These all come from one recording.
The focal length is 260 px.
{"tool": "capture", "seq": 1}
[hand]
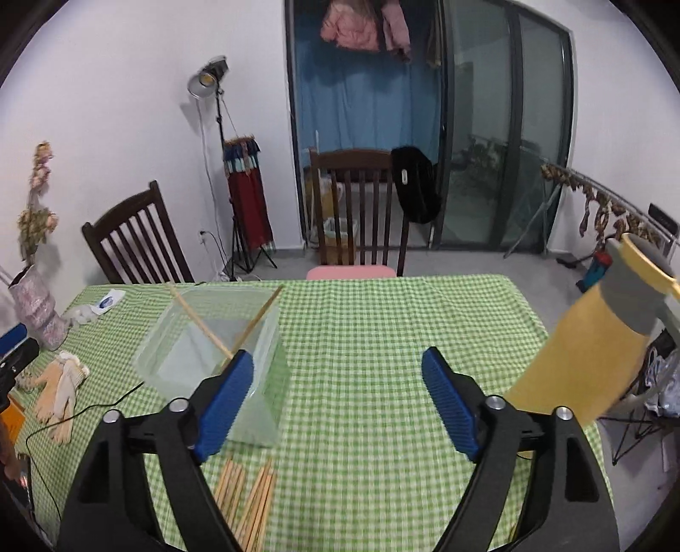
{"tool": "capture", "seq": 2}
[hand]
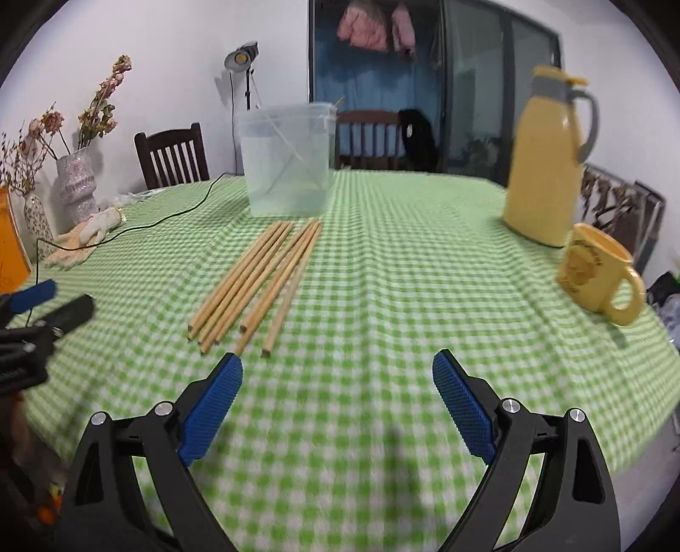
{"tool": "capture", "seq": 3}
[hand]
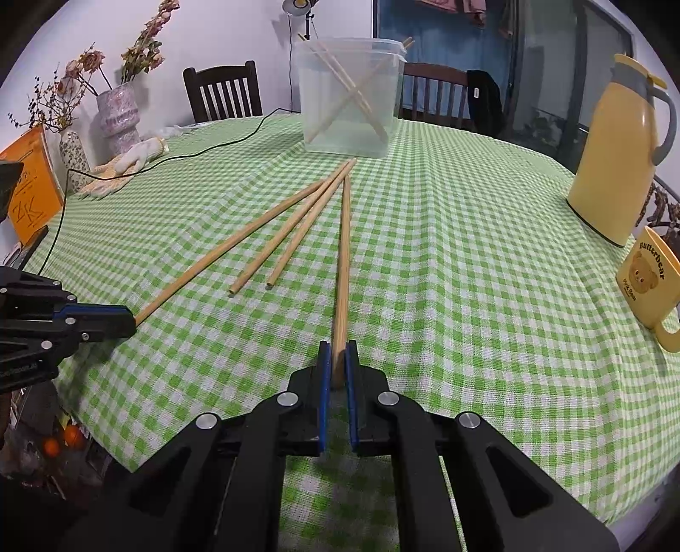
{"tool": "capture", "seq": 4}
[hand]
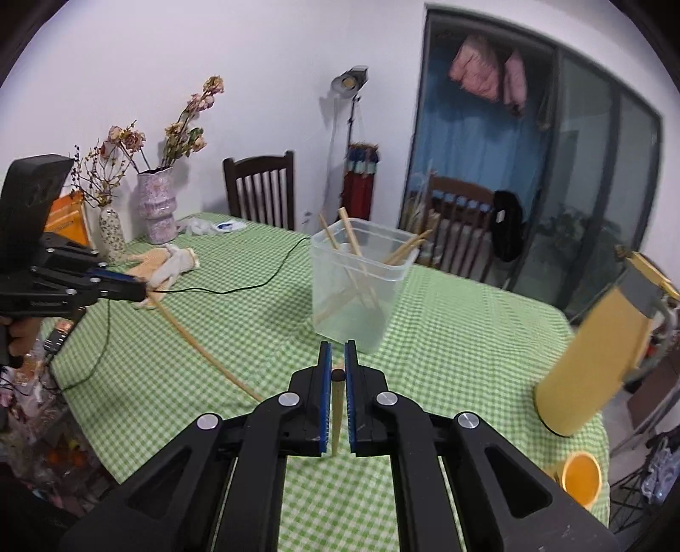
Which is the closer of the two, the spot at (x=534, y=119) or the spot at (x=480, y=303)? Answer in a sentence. That would be the spot at (x=480, y=303).
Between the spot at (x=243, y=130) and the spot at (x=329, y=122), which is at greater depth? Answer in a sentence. I think the spot at (x=329, y=122).
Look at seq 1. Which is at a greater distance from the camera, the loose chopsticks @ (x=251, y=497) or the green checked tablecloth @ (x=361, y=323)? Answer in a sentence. The green checked tablecloth is further.
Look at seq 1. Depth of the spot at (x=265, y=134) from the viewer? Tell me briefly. Depth: 4.9 ft.
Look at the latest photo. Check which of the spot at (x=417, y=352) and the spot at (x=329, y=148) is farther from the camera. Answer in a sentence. The spot at (x=329, y=148) lies farther out.
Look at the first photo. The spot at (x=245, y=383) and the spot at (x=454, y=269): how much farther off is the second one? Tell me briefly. 5.9 ft, approximately.
